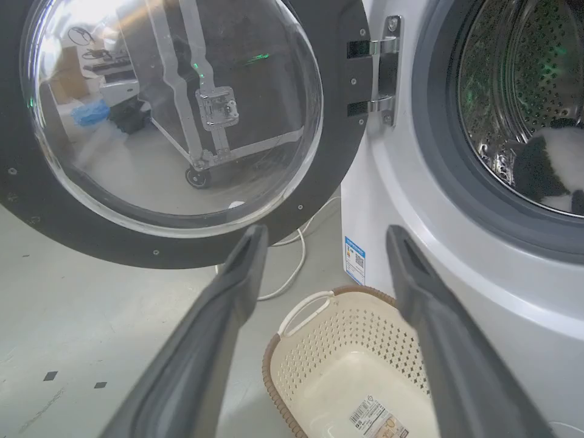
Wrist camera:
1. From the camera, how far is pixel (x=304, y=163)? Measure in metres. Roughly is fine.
0.41 metres
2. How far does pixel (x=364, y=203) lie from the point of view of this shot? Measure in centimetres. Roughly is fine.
53 centimetres
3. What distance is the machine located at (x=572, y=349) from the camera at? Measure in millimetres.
283 millimetres
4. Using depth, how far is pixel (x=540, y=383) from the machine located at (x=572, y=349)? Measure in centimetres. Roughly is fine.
8 centimetres
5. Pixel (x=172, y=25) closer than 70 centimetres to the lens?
yes
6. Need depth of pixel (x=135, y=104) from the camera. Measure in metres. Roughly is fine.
0.31 metres
